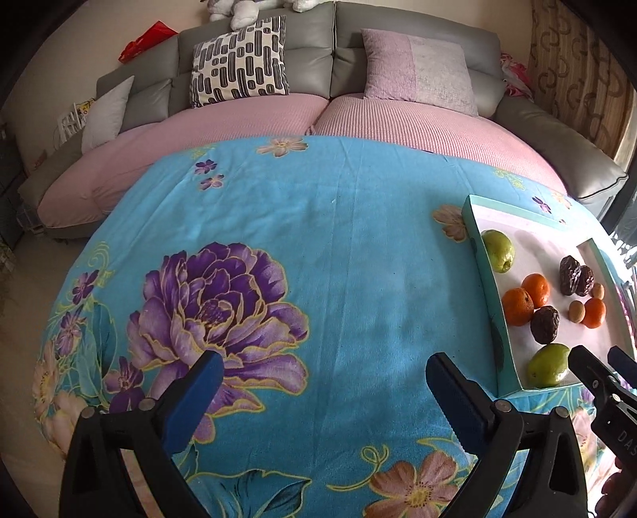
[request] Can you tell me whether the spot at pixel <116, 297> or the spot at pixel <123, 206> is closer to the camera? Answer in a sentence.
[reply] Comparing how far the spot at pixel <116, 297> and the spot at pixel <123, 206> are from the camera, the nearer is the spot at pixel <116, 297>.
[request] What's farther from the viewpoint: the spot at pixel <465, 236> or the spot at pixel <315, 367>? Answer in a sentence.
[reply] In this photo, of the spot at pixel <465, 236> and the spot at pixel <315, 367>, the more distant one is the spot at pixel <465, 236>.
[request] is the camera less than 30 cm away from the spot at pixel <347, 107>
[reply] nope
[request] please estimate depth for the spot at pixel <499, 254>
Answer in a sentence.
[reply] The camera depth at the spot at pixel <499, 254> is 18.8 cm.
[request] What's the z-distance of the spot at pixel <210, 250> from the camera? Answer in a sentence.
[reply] Looking through the camera, the spot at pixel <210, 250> is about 23.4 cm away.
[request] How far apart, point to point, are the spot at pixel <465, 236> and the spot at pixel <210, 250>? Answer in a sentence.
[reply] The distance from the spot at pixel <465, 236> to the spot at pixel <210, 250> is 28.5 cm.
